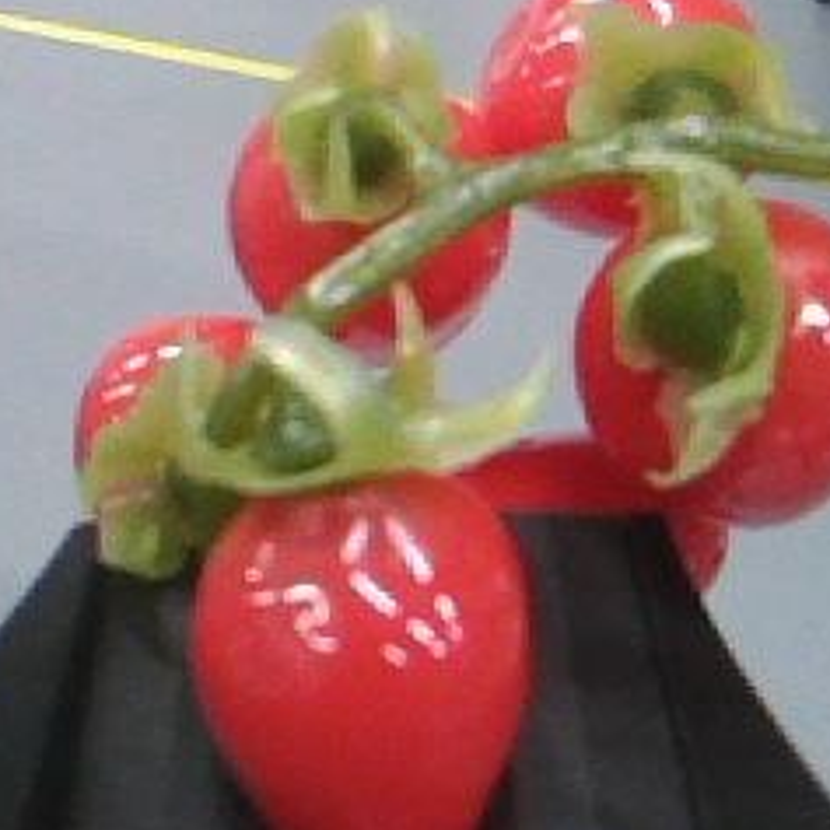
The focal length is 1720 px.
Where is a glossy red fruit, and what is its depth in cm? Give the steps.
Position in the image: (362, 614)
Opposite edges: (208, 714), (523, 714)
Size in pixels = 523 - 208 = 315 px
Real size ≈ 1.6 cm
Depth = focal length · real size / size in pixels = 1720 · 1.6 / 315 = 8.7 cm
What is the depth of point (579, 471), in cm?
10.6
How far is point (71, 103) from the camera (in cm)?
307.1
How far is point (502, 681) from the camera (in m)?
0.09
